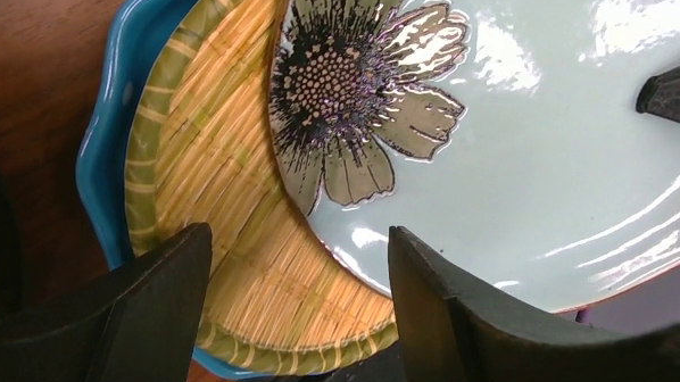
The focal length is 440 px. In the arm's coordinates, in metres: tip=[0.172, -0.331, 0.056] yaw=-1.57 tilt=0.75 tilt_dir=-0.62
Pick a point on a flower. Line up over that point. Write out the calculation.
Flower: at (355, 61)
Going straight down, the gripper lands at: (268, 210)
Error right in the picture ≈ 0.029 m
Error up in the picture ≈ 0.056 m
Picture right, in the arm's axes = (cos(yaw), sin(yaw)) = (cos(-1.57), sin(-1.57)) = (0.001, -1.000)
Picture up, in the arm's axes = (-sin(yaw), cos(yaw)) = (1.000, 0.001)
Move = error right · picture right + error up · picture up = 0.029 · (0.001, -1.000) + 0.056 · (1.000, 0.001) = (0.056, -0.029) m
Goal = tip + move = (0.172, -0.331) + (0.056, -0.029) = (0.228, -0.360) m
Distance to move = √(0.056² + (-0.029)²) = 0.063 m
Already lined up (within 0.02 m)? 0.063 ≥ 0.02, so no
